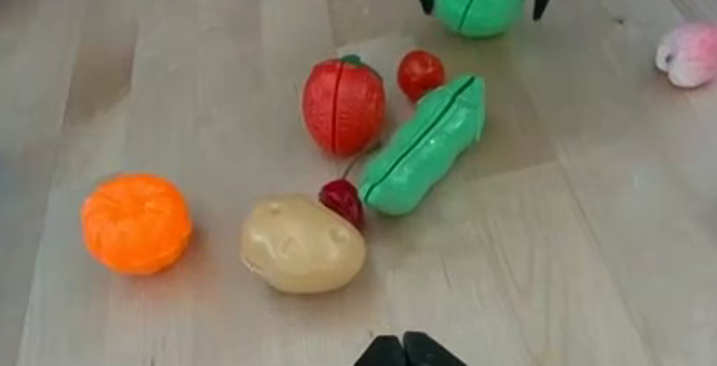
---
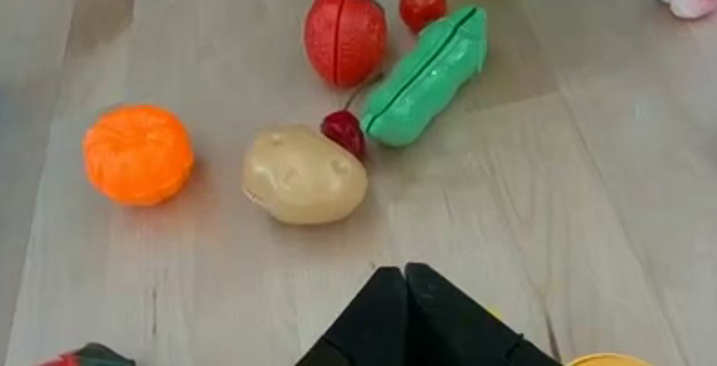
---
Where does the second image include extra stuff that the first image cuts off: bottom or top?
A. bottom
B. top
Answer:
A. bottom
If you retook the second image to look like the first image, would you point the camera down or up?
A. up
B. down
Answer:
A. up
